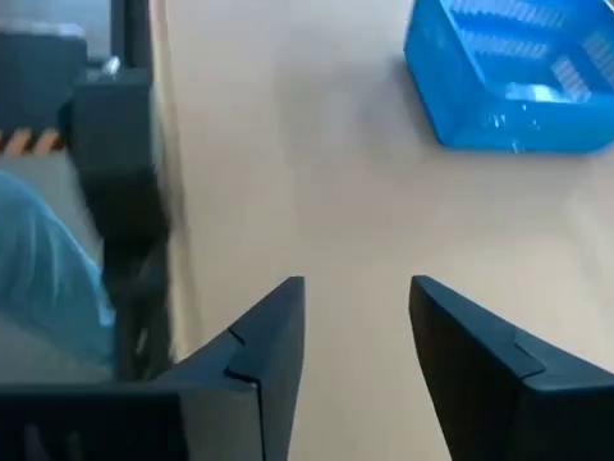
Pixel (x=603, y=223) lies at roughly 24 cm from the camera.
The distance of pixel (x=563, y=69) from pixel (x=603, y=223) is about 14 cm.
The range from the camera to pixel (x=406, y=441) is 16 cm.
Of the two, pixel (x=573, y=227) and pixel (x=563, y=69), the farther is pixel (x=563, y=69).
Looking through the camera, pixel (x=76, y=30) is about 22 cm away.
